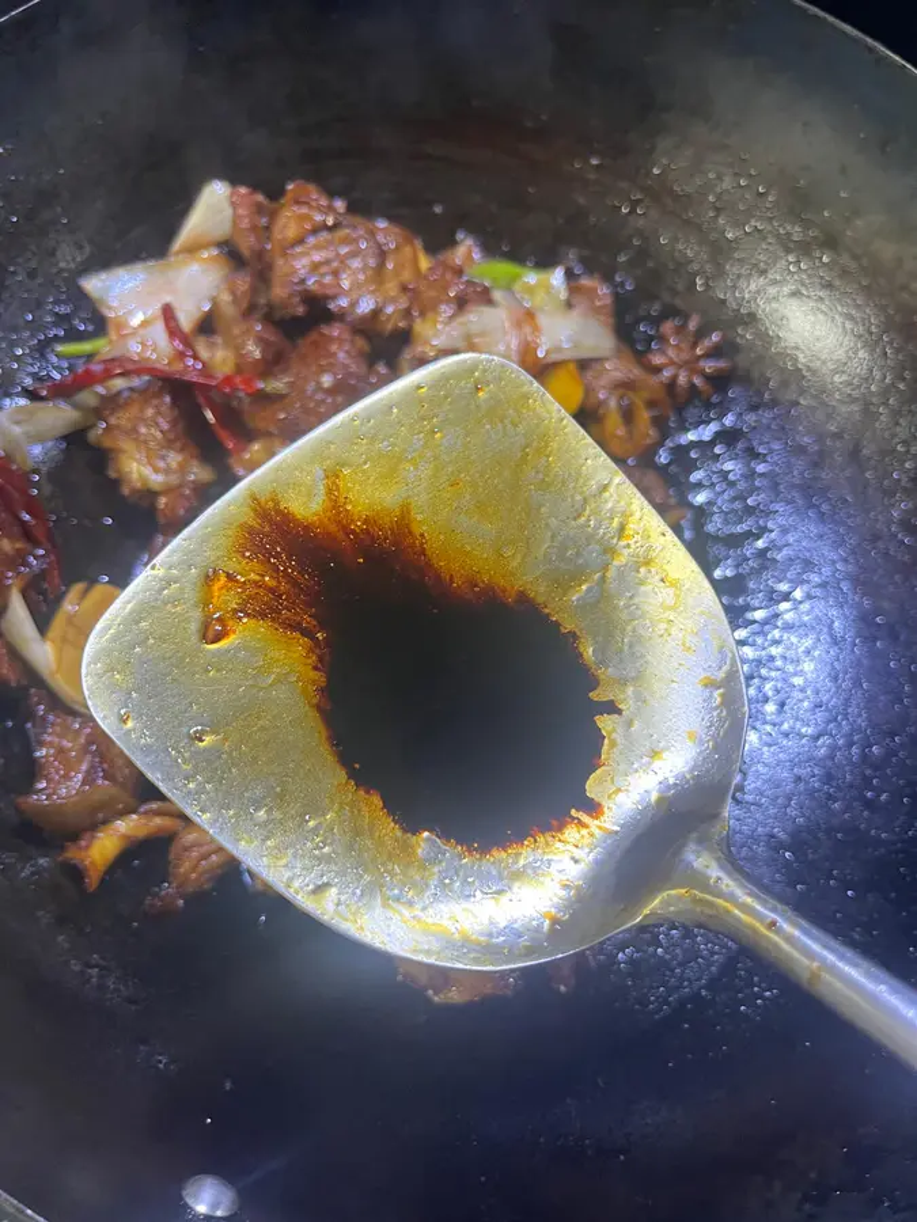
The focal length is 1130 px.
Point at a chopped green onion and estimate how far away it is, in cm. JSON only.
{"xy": [525, 283], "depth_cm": 31.1}
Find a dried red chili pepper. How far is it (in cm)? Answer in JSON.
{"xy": [147, 371], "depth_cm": 29.3}
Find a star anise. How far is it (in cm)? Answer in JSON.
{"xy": [686, 359], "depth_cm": 30.9}
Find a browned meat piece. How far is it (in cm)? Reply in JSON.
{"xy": [341, 262], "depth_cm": 29.8}
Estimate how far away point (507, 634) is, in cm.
25.9
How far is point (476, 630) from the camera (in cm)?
25.9
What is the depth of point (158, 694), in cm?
24.4
